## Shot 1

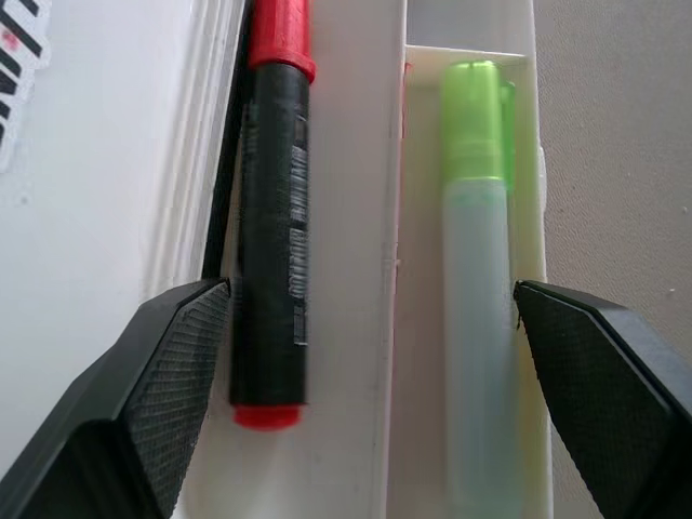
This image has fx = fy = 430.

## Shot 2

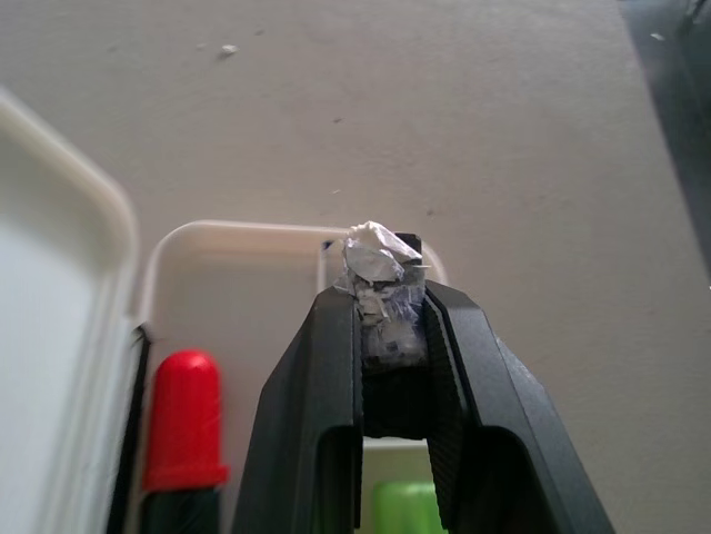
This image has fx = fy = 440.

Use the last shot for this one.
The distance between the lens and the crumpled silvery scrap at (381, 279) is 3.4 inches.
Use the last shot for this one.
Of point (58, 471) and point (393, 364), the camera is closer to point (393, 364).
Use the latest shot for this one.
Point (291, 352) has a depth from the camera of 2.8 inches.
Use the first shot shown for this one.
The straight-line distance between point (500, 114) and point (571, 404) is 2.9 inches.
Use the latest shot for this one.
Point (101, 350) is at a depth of 4.8 inches.
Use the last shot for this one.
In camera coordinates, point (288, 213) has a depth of 6.0 inches.
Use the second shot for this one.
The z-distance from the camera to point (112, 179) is 5.7 inches.
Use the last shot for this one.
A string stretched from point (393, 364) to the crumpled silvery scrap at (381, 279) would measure 0.7 inches.
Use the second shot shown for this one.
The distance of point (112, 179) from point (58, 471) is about 3.5 inches.
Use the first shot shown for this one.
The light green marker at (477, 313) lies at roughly 4.0 inches from the camera.
